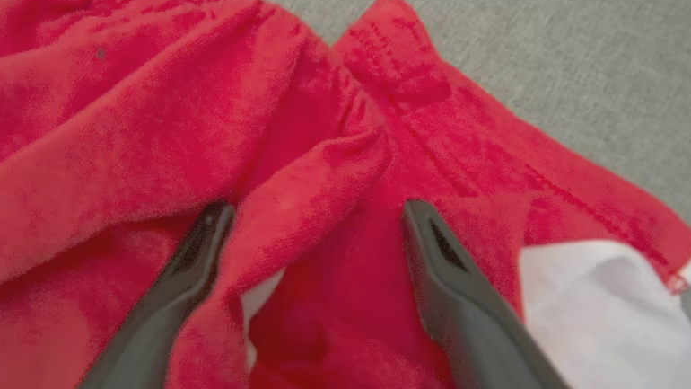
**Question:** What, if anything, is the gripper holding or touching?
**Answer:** The gripper's open fingers are at the red fabric and seem to be touching it, with a fold of it lying between them, but they aren't clearly gripping it.

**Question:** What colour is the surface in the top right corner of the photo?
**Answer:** The surface in the top right corner is grey.

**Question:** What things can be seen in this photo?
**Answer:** The photo shows crumpled red fabric with stitched seams, some white material, a grey surface and two dark gripper fingers.

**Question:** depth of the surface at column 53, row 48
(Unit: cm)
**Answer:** 9.0 cm.

